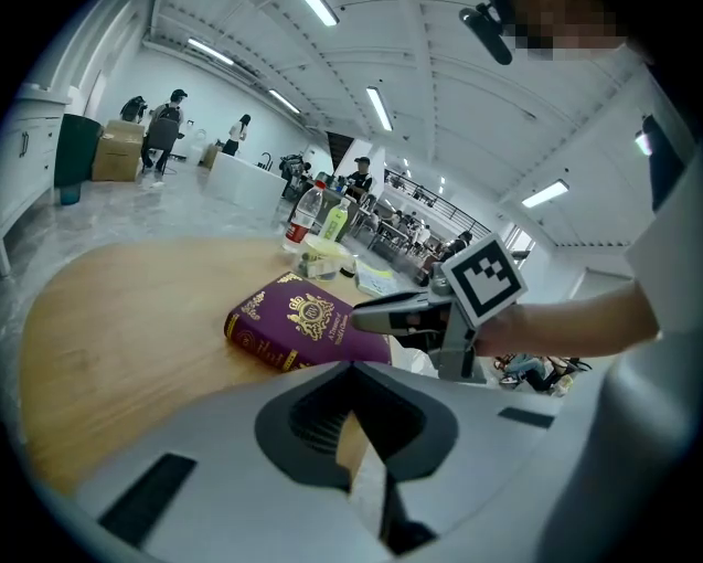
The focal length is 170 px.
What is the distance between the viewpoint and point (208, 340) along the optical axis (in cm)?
15.8

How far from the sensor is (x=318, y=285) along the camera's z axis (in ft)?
1.373

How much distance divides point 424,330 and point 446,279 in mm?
59

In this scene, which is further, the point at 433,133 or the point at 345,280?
the point at 433,133

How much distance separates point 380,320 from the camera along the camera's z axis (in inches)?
7.09

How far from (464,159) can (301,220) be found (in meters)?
4.152

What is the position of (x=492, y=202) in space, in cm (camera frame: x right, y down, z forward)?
(325.9, -181.4, 294.7)

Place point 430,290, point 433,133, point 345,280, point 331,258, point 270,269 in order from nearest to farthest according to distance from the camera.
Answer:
point 430,290 < point 270,269 < point 331,258 < point 345,280 < point 433,133

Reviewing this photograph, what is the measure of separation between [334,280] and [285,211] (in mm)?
3135

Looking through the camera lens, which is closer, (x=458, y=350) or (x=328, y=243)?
(x=458, y=350)

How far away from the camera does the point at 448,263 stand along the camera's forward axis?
0.441 ft

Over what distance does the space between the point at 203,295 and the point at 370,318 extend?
0.245 metres

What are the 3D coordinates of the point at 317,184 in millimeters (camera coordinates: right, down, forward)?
(-96, -274, 427)

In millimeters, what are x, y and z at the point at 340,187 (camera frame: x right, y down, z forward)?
(-145, -1251, 2027)

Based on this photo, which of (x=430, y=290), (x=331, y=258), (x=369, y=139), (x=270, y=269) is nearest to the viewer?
(x=430, y=290)

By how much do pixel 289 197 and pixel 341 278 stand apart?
184.73 inches

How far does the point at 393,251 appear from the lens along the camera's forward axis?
426.6 cm

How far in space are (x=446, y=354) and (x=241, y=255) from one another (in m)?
0.420

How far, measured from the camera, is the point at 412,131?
2.695 m

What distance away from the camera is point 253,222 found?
175.3 cm

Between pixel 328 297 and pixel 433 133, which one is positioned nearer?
pixel 328 297

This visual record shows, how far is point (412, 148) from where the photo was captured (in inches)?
130.98

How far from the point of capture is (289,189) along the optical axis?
4.129 meters
